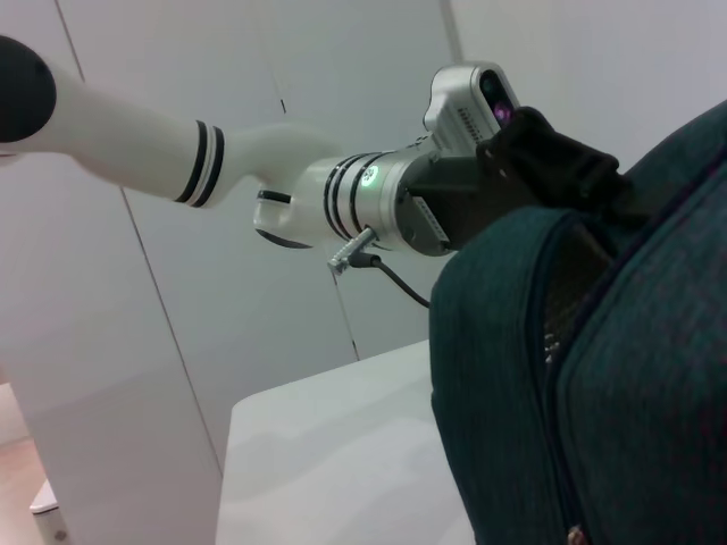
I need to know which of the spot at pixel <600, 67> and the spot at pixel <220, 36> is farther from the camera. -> spot at pixel <220, 36>
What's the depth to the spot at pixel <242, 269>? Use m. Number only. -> 1.40
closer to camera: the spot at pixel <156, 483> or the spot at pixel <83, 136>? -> spot at pixel <83, 136>
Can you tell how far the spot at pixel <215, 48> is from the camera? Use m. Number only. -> 1.33
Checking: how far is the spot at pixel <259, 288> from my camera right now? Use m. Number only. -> 1.41
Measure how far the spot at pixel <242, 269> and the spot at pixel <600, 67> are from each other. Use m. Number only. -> 0.79
